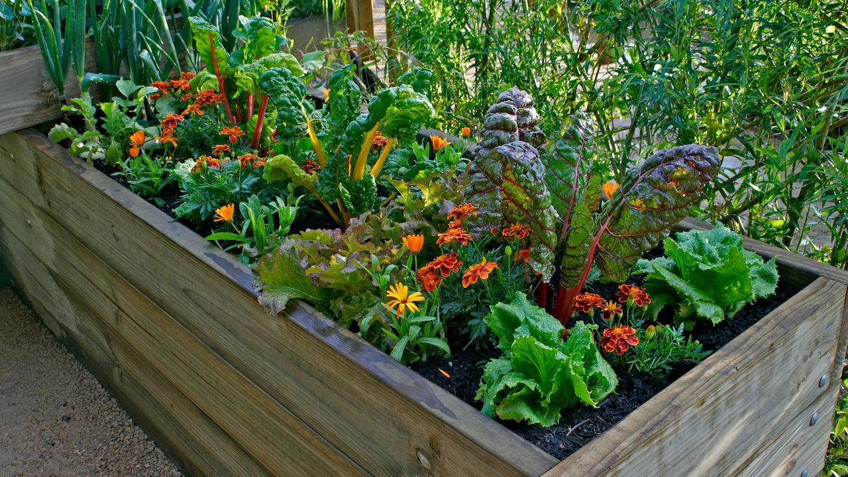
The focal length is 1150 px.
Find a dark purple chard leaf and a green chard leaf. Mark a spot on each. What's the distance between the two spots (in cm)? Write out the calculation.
Dark purple chard leaf: pixel (572, 195), depth ≈ 231.0 cm
Green chard leaf: pixel (651, 204), depth ≈ 215.8 cm
Difference in the image plane ≈ 13.0 cm
Depth difference = 231.0 - 215.8 = 15.2 cm
Total distance = √(difference in the image plane² + depth difference²) = √(13.0² + 15.2²) = 20.0 cm
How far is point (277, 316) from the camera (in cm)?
233.5
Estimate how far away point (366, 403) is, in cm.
217.6
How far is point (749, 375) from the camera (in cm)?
214.5
